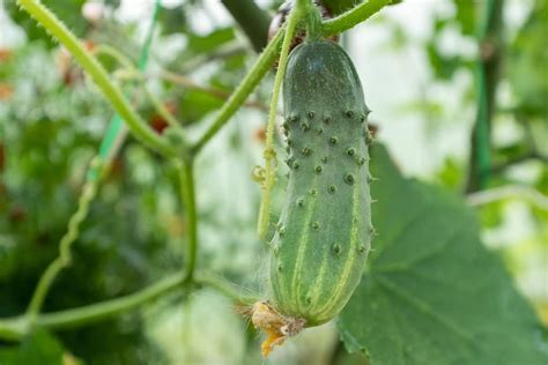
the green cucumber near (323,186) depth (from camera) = 462 millimeters
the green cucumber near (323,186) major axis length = 103 millimeters
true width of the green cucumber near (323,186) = 28 millimeters
